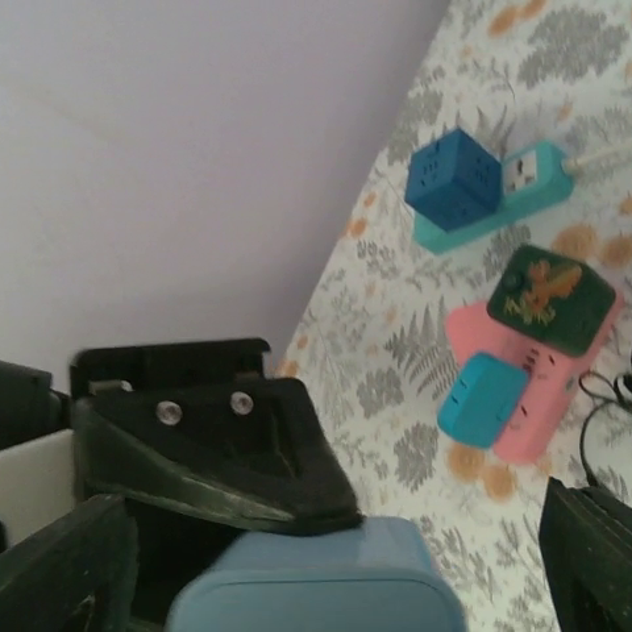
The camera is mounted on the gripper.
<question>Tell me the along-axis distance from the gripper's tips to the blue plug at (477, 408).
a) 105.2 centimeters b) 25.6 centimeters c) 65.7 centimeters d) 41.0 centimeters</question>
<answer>b</answer>
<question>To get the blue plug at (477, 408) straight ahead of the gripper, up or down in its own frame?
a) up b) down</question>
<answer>b</answer>
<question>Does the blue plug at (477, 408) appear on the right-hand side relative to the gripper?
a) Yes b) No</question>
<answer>a</answer>
